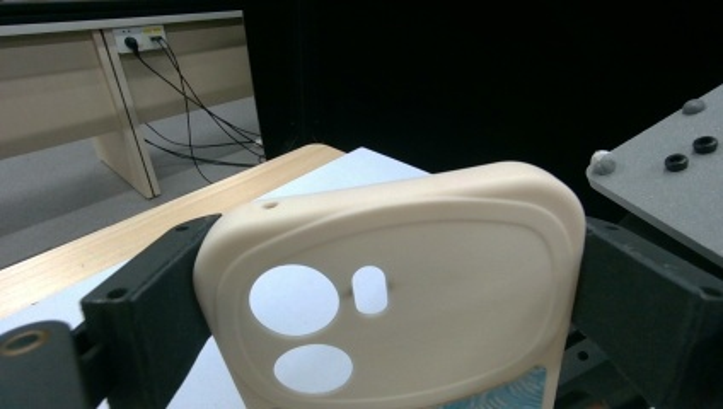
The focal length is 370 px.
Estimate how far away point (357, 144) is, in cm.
135.2
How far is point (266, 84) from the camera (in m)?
1.288
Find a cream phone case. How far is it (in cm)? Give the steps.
Location: (452, 324)
Edge pixels: (196, 287), (575, 284)
Size in the image = sqrt((575 - 196)**2 + (287 - 284)**2) = 379 px
Actual size ~ 8.4 cm
Distance from the camera = focal length * actual size / size in the image = 370 * 8.4 / 379 = 8.2 cm
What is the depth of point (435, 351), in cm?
8.8
